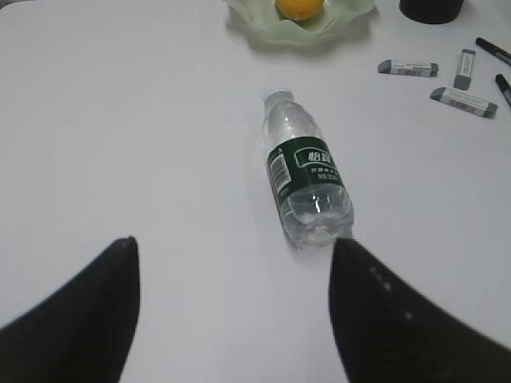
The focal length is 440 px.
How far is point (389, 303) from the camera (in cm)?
8.4
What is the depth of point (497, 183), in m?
0.419
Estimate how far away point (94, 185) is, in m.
0.442
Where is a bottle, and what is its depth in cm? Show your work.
Pixel: (311, 198)
Opposite edges: (269, 177), (332, 157)
Span in the image = sqrt((332 - 269)^2 + (177 - 157)^2) = 66 px
Actual span ≈ 5.8 cm
Depth = focal length * actual span / span in the image = 440 * 5.8 / 66 = 38.7 cm
